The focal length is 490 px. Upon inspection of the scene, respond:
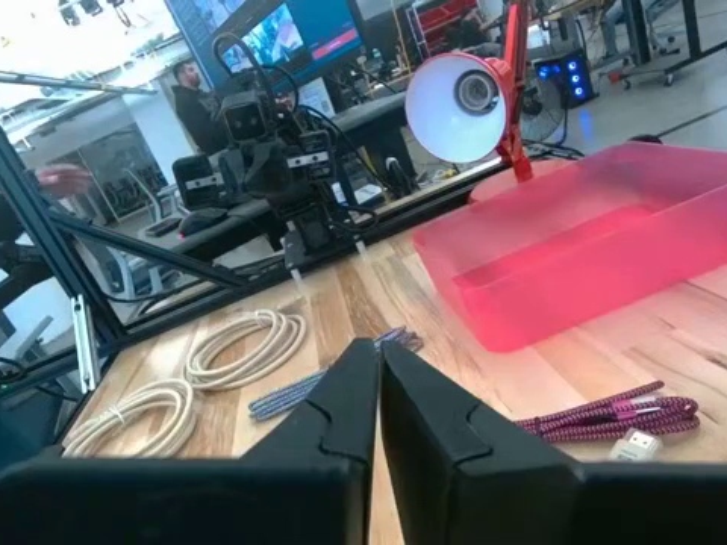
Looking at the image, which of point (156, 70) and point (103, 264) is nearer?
point (103, 264)

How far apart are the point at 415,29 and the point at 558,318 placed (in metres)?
3.983

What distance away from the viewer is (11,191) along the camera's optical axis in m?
0.656

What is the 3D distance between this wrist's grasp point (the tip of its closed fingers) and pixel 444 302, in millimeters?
415

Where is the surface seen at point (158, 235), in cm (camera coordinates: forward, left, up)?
(117.4, 50.3, 9.1)

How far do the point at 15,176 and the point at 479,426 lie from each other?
2.585ft

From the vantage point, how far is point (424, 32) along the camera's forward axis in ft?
12.770

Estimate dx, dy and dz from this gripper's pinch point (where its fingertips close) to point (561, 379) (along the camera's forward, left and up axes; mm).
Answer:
(247, -136, -56)

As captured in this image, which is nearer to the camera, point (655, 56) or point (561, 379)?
point (561, 379)

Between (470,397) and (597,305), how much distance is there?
36.0 cm

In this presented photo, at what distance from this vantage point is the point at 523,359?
38.9cm

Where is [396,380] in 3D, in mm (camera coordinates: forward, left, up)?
(85, -5, -19)

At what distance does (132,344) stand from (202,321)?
13.1 centimetres

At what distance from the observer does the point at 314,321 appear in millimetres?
589

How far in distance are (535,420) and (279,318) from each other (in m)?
0.357

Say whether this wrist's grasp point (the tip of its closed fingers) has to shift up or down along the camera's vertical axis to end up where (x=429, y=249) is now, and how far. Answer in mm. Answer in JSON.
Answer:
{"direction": "up", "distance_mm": 45}

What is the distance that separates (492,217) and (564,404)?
0.257m

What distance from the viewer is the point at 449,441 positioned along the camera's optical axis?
64mm

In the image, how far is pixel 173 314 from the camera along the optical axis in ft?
2.517

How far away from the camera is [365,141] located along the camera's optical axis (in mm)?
1180

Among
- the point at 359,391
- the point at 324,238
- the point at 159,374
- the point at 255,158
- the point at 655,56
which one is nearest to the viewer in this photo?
the point at 359,391

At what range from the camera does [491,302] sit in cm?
37.9

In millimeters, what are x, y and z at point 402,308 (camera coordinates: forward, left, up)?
(540, -41, -39)

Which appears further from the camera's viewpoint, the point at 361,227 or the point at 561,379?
the point at 361,227

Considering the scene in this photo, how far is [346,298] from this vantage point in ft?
2.017

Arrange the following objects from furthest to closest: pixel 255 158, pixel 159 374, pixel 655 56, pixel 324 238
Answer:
pixel 655 56
pixel 324 238
pixel 159 374
pixel 255 158

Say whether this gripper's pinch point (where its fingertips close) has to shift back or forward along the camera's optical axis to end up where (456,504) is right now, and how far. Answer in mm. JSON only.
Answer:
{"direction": "back", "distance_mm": 50}
